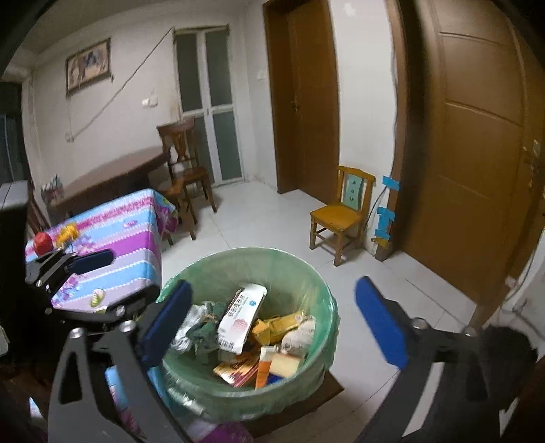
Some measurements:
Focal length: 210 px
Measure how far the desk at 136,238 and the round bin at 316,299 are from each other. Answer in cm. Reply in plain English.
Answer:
approx 37.5 cm
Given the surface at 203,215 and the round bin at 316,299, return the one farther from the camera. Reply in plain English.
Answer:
The surface at 203,215 is farther.
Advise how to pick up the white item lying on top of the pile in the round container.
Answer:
Grip it gently by its sides and lift it straight up so the items around it aren't disturbed.
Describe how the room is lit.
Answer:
The room is fairly bright and evenly lit, with the gripper in the foreground looking dark.
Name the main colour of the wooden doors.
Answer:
brown
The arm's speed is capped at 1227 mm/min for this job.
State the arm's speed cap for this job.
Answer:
1227 mm/min
